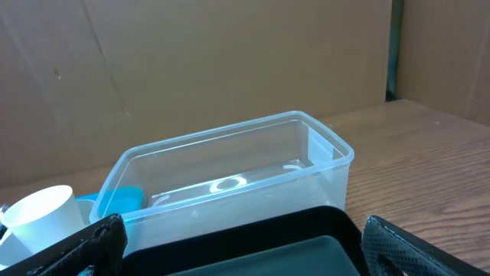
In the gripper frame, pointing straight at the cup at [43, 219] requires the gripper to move down.
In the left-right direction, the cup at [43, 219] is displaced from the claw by 24 cm left.
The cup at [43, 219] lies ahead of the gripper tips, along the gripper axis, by 15 cm.
